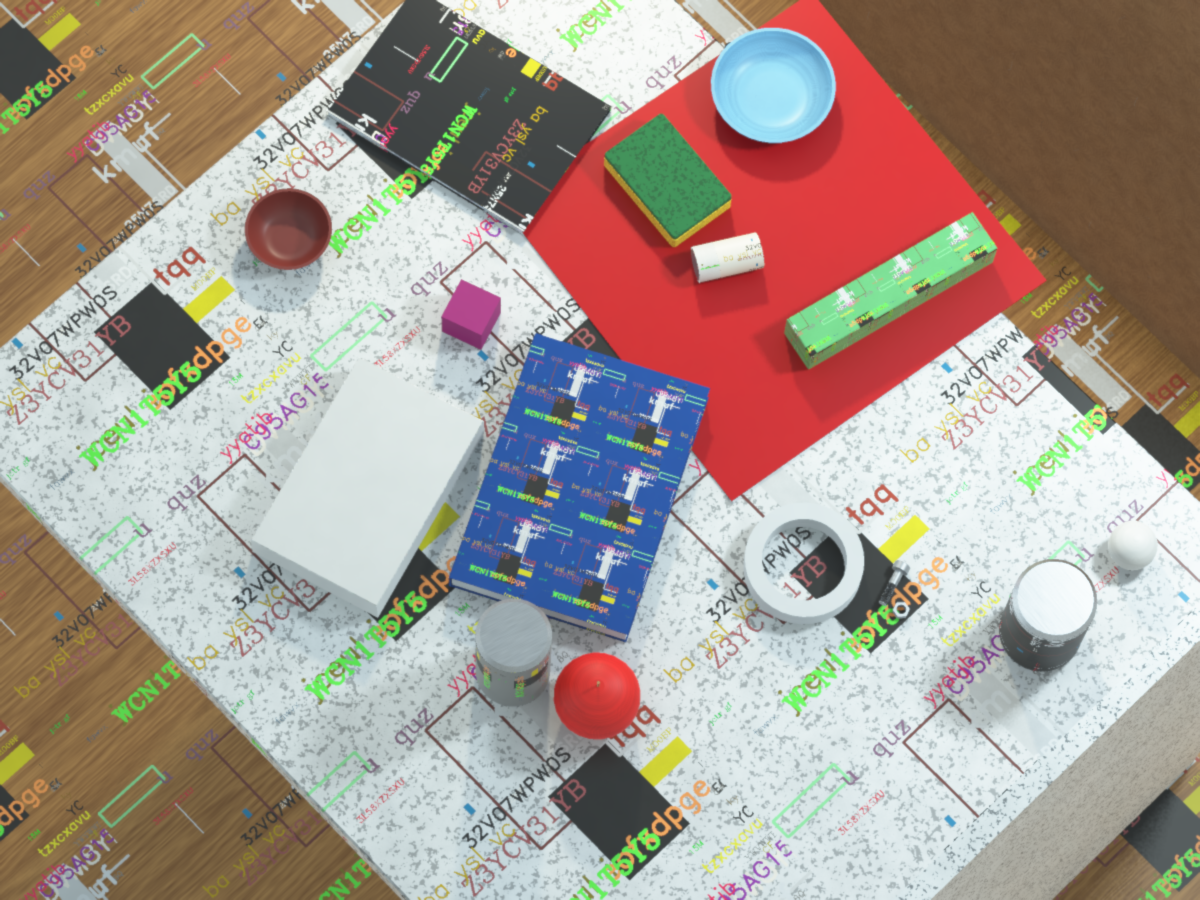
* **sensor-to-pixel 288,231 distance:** 387 cm
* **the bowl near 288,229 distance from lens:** 387 cm
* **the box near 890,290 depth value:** 382 cm
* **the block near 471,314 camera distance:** 381 cm
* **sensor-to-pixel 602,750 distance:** 372 cm
